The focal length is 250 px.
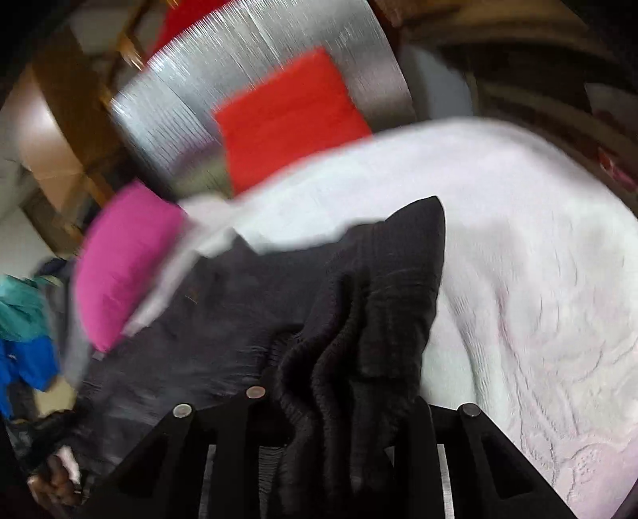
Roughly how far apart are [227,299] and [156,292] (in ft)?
0.97

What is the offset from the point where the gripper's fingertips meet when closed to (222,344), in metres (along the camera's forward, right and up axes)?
(0.066, -0.088, -0.019)

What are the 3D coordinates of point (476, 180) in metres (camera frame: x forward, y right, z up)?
(0.218, 0.173, 0.112)

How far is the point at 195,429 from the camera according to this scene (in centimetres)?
6.4

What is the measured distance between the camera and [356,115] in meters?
0.49

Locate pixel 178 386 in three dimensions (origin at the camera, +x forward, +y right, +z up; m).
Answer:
(0.184, -0.133, -0.098)

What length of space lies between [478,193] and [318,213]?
19.3cm

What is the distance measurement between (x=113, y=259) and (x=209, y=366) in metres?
0.38

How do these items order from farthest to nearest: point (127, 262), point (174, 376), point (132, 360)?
point (127, 262) → point (132, 360) → point (174, 376)

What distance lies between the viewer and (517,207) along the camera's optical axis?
17.2 cm

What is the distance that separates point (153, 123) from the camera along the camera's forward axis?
0.60 m

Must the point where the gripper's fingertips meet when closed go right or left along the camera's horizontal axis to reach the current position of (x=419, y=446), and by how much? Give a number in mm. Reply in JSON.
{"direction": "right", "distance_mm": 28}

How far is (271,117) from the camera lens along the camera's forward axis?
1.722 feet

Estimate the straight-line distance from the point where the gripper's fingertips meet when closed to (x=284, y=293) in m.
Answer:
0.09

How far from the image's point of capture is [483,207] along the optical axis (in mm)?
192

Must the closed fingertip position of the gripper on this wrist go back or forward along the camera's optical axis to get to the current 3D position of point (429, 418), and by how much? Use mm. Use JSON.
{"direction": "back", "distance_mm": 61}

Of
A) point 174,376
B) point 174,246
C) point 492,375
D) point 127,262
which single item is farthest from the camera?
point 174,246

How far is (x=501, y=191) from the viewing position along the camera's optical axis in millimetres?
193

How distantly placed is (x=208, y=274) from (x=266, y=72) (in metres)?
0.67

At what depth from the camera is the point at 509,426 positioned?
86 millimetres

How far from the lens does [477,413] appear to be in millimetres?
66

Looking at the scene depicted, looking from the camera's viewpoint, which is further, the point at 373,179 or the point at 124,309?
the point at 124,309

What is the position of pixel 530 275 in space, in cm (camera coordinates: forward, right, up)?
(13.2, 15.4, 0.4)

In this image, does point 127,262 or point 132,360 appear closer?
point 132,360

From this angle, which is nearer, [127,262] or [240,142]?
[127,262]

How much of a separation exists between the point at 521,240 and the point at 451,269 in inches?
2.84

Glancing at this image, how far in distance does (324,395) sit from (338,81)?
0.68 meters
